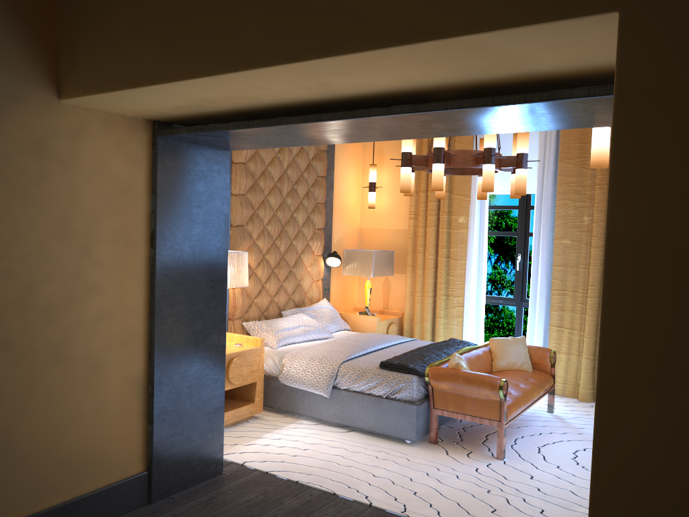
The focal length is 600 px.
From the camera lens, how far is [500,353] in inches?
217

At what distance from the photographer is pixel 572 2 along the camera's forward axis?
1.61 metres

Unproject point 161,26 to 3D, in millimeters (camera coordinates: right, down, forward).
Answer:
(-759, -1016, 2480)

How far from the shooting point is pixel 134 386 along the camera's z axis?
3352mm

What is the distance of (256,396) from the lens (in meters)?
5.03

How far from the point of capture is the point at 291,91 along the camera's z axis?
8.32ft

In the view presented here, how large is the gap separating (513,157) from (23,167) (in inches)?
133

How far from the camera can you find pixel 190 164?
3549mm

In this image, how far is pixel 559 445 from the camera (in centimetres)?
467

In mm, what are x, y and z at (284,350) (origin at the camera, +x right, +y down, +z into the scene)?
(-542, 722, 5433)

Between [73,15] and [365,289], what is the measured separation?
185 inches

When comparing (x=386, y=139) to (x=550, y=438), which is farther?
(x=550, y=438)

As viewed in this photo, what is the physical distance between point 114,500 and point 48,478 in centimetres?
44

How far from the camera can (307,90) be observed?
251cm

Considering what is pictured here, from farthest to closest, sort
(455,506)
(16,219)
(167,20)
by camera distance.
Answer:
(455,506), (16,219), (167,20)

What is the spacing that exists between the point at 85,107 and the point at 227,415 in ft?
8.72

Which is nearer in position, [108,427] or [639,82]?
[639,82]

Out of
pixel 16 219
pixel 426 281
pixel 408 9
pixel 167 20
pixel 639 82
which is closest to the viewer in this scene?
pixel 639 82

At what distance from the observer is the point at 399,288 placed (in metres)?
7.32

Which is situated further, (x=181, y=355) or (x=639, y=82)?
(x=181, y=355)

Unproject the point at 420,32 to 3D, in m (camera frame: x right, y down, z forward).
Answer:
(0.24, -0.74, 1.85)

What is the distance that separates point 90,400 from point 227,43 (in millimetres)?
1971

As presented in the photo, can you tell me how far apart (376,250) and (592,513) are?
18.6 feet
